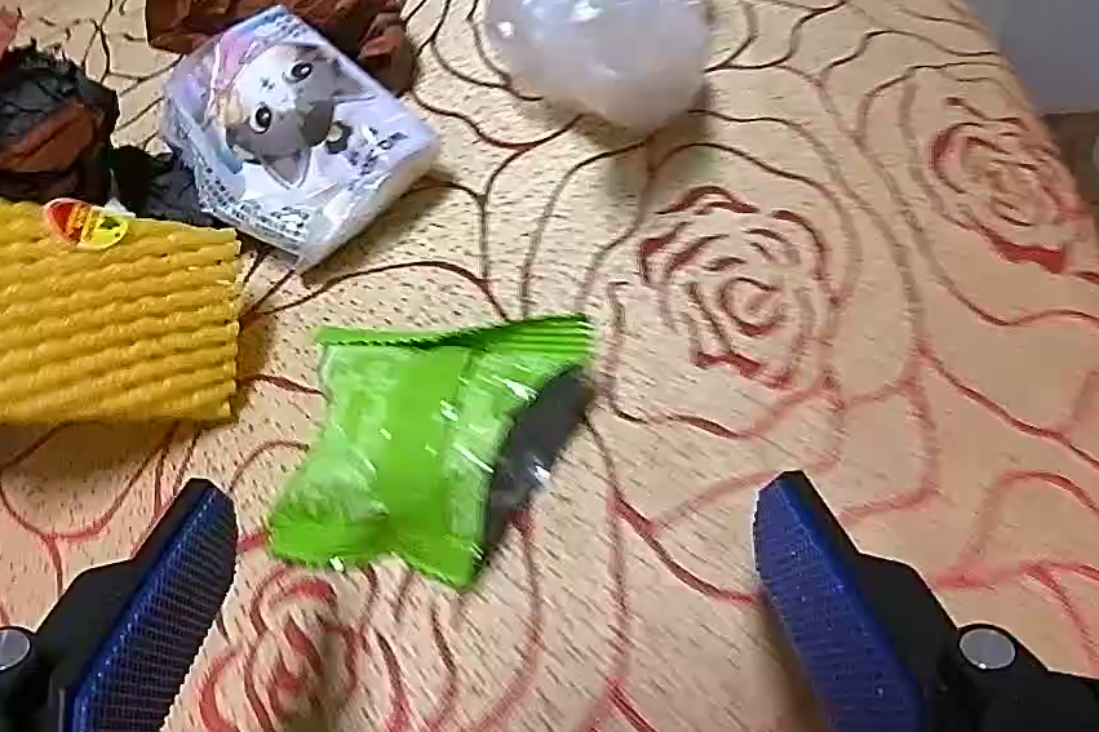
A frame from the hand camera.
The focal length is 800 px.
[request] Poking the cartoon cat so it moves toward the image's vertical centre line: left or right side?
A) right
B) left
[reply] B) left
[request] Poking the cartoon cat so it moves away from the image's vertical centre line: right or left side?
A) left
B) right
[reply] B) right
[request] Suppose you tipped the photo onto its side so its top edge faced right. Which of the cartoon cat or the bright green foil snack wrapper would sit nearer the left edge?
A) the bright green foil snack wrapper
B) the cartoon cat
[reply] A) the bright green foil snack wrapper
